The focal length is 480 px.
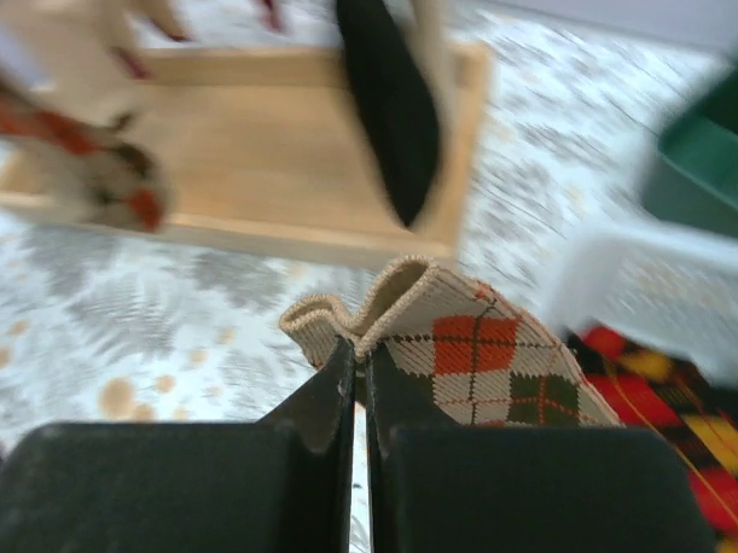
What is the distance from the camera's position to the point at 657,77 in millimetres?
475

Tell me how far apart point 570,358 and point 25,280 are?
64.0 centimetres

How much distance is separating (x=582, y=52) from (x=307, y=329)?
513 millimetres

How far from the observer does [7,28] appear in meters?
0.431

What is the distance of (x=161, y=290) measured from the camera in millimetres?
519

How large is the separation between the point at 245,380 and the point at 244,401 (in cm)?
1.9

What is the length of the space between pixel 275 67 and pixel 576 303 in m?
0.423

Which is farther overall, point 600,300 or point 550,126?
point 550,126

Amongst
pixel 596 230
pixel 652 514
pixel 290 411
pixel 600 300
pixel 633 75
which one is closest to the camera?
pixel 652 514

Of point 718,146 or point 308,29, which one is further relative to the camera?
point 308,29

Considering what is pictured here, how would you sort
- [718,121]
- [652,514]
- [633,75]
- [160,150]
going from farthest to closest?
[160,150] → [633,75] → [718,121] → [652,514]

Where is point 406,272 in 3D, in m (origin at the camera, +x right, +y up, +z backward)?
(0.010, 0.001, -0.126)

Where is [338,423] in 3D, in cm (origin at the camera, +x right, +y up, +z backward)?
(-0.5, -2.5, -8.0)

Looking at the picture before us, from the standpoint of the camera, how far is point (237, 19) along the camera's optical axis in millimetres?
661

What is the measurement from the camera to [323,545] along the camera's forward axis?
2.37 inches

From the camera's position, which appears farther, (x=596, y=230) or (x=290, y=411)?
(x=596, y=230)

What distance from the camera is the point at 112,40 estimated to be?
1.634 ft

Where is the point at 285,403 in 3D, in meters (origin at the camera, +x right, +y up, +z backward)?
(-0.016, -0.024, -0.090)

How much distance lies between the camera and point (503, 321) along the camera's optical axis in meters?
0.144

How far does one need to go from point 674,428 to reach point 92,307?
564 millimetres

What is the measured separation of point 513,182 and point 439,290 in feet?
1.244

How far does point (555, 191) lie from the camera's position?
1.493ft

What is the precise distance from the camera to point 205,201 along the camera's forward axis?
543 millimetres
